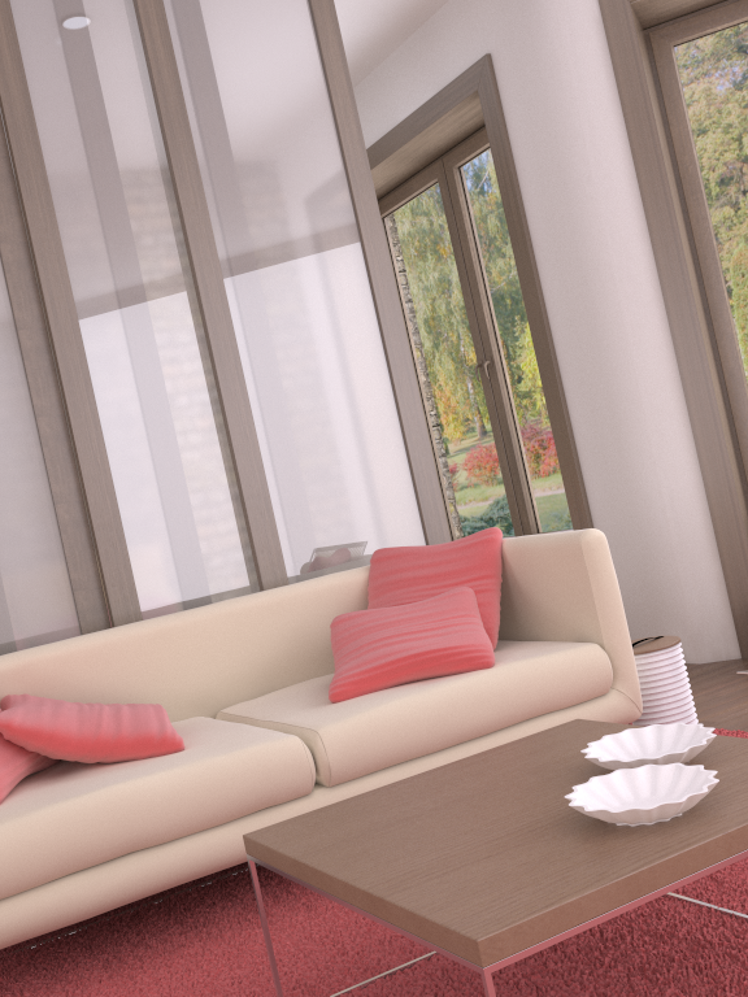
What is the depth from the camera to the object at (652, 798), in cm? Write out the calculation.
Opposite edges: (569, 806), (719, 781)
Physical size across the view: about 24.8 cm
Size in pixels = sqrt((719 - 569)^2 + (806 - 781)^2) = 152 px
Focal length: about 1150 px
Distance from the camera = focal length * physical size / size in pixels = 1150 * 24.8 / 152 = 187.6 cm
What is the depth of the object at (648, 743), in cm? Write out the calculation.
Opposite edges: (582, 750), (715, 737)
Physical size across the view: about 24.8 cm
Size in pixels = sqrt((715 - 582)^2 + (750 - 737)^2) = 134 px
Distance from the camera = focal length * physical size / size in pixels = 1150 * 24.8 / 134 = 212.8 cm
